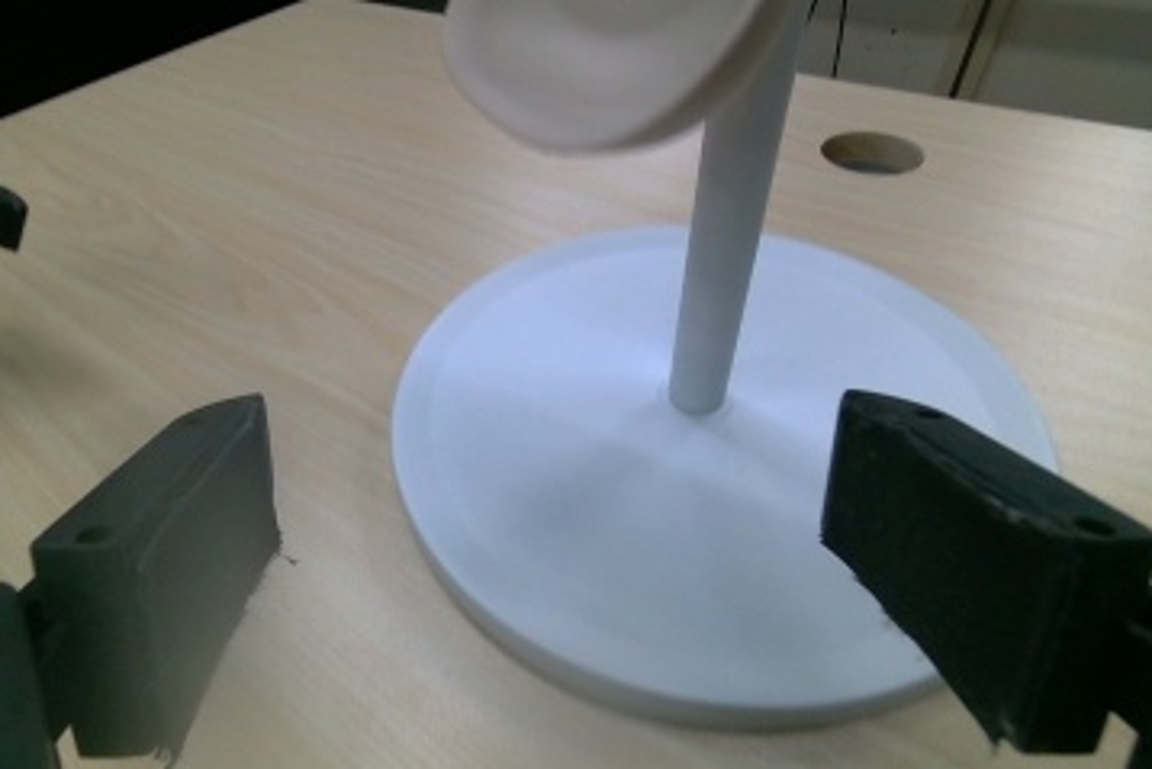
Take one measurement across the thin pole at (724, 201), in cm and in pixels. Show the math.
Real size ≈ 1.7 cm
Opposite edges: (696, 196), (763, 210)
Apparent size = √((763 − 696)² + (210 − 196)²) = 68 px
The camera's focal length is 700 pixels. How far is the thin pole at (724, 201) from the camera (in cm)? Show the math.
Distance = focal length × real size / apparent size = 700 × 1.7 / 68 = 17.5 cm
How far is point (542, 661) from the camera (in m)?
0.183
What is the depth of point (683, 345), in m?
0.220
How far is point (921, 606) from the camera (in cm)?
8.1
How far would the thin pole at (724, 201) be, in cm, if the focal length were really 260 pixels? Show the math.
Distance = focal length × real size / apparent size = 260 × 1.7 / 68 = 6.5 cm
